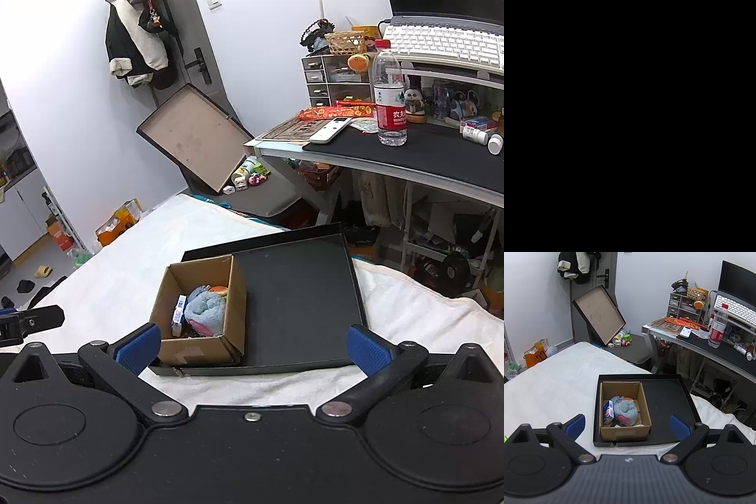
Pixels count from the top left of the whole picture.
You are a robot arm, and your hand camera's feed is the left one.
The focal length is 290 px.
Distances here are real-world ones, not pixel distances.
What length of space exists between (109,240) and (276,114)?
1.152 metres

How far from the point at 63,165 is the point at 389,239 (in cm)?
180.0

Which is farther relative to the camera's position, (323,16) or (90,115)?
(90,115)

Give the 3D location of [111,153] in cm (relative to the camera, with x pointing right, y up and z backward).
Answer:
(-91.3, 64.2, -164.0)

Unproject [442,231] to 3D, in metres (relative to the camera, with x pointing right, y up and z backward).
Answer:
(0.612, 0.067, -0.784)

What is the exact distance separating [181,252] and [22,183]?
2.468 metres

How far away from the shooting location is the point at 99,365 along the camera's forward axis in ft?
0.232

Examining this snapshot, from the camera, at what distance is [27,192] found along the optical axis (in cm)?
213.6

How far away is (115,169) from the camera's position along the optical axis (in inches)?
66.78

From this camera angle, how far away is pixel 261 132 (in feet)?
4.078

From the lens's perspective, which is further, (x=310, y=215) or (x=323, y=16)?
(x=310, y=215)

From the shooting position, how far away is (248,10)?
84.4 centimetres

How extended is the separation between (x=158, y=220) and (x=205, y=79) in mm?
824

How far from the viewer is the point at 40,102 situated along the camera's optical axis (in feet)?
3.949

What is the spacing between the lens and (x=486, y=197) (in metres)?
0.343

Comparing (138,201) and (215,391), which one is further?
(138,201)

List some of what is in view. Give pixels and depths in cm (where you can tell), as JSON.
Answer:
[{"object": "grey plush toy", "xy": [206, 310], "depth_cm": 52.2}, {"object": "water bottle", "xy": [389, 96]}, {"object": "brown cardboard box", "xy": [202, 351], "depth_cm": 45.2}, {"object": "flat black tray", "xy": [299, 303], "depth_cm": 55.6}, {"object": "desk", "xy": [439, 155], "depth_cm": 43.3}]

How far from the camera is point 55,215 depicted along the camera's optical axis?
1.865 m
